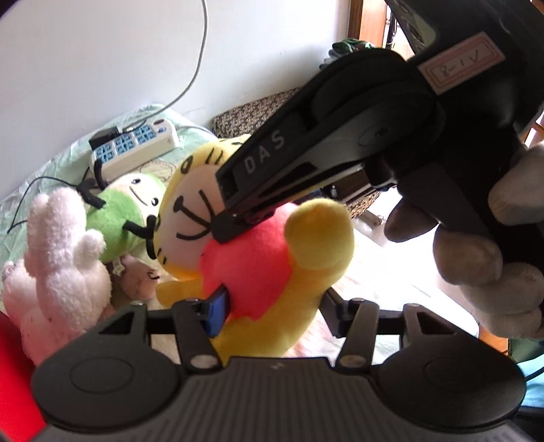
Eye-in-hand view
Estimate depth: the red shirt seen at column 258, row 272.
A. 12.4 cm B. 18.5 cm C. 8.4 cm D. 5.6 cm
Answer: A
The green plush seen at column 115, row 217 is how far from the camera?
A. 20.5 cm B. 9.6 cm C. 43.7 cm
Answer: A
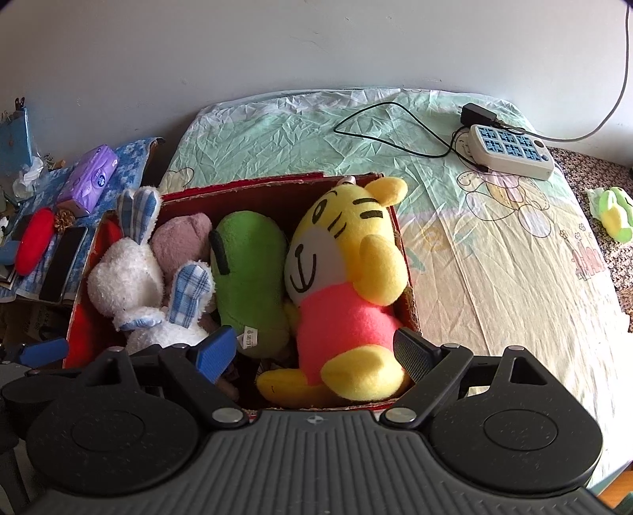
Estimate depth: pixel column 313, row 81.
A. 126.9 cm B. 57.9 cm
Answer: B
The bed sheet seen at column 495, row 246 is how far from the camera?
A. 36.1 cm B. 21.0 cm C. 62.1 cm
Answer: A
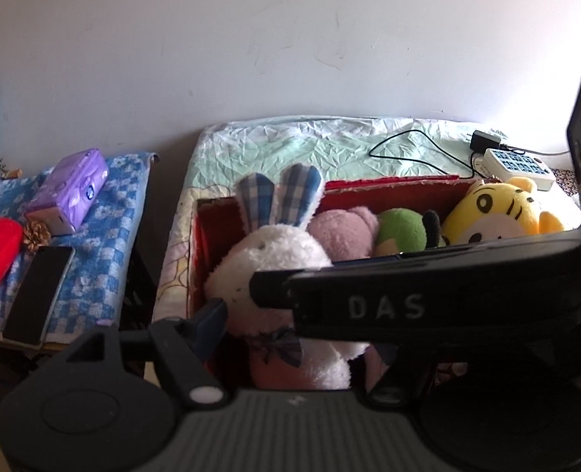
Estimate depth: the pink plush seen at column 345, row 230.
A. 156.5 cm B. 42.0 cm C. 81.1 cm D. 21.8 cm
Answer: D
The yellow tiger plush seen at column 498, row 215 is how far from the camera?
A. 6.2 cm B. 39.9 cm C. 21.4 cm D. 11.5 cm
Answer: C
